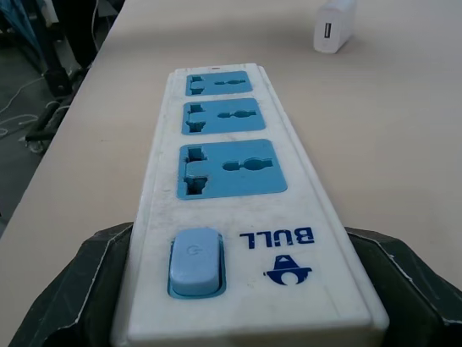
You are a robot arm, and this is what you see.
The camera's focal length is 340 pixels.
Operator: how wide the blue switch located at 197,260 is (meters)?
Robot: 0.011m.
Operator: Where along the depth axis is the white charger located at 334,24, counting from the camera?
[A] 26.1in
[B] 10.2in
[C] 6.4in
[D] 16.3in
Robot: [B] 10.2in
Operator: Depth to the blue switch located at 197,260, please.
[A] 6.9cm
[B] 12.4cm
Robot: [A] 6.9cm
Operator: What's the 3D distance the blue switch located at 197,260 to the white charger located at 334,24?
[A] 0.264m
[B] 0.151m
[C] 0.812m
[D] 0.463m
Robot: [A] 0.264m
